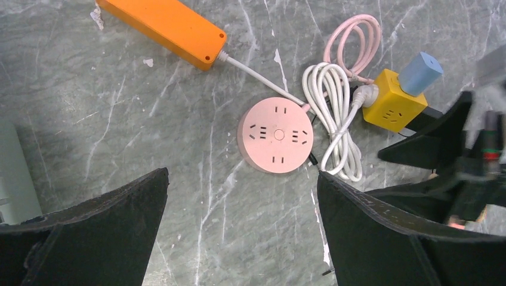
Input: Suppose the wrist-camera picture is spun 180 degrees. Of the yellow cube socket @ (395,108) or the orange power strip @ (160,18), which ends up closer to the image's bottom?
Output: the orange power strip
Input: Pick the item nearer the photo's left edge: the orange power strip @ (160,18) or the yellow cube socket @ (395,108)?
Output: the orange power strip
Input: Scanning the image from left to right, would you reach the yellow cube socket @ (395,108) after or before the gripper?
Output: after
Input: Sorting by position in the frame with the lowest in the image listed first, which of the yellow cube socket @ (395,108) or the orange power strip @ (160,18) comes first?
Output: the yellow cube socket
